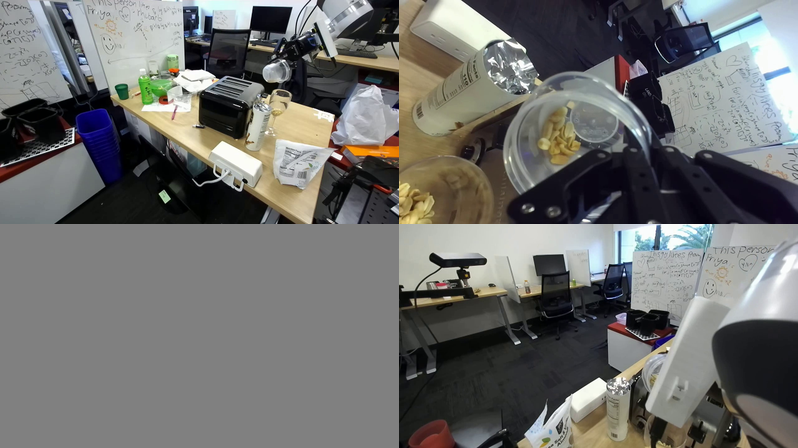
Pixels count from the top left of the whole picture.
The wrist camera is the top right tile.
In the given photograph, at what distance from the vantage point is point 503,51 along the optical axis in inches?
10.15

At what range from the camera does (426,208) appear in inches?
8.71

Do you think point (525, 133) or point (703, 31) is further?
point (703, 31)

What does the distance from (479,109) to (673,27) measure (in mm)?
3867

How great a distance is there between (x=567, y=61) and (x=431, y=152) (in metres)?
1.907

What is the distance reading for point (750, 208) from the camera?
10.2cm

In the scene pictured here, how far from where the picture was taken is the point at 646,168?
101mm

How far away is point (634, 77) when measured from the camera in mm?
1760

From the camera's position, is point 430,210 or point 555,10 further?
point 555,10

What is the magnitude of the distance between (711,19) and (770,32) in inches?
37.57

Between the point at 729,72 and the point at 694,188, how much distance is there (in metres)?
1.759

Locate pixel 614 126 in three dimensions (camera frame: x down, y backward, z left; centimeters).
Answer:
(1.0, -16.9, -1.2)

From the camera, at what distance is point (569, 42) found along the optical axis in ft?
7.502

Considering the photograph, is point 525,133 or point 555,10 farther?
point 555,10

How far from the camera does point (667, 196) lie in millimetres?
93

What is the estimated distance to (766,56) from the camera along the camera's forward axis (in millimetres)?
3715

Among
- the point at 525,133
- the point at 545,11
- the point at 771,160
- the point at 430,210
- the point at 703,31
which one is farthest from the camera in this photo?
the point at 703,31

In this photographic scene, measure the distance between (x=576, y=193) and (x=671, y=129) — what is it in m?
1.546

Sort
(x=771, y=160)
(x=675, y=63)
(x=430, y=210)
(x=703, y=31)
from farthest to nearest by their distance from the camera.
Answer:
1. (x=675, y=63)
2. (x=703, y=31)
3. (x=771, y=160)
4. (x=430, y=210)

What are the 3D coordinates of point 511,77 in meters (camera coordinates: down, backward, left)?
(-0.040, -0.257, 0.098)

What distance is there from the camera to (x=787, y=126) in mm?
1250

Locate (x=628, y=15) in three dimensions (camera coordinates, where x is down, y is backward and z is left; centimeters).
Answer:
(-144.8, -339.6, -45.3)

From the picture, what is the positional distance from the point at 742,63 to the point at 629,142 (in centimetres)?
175.0
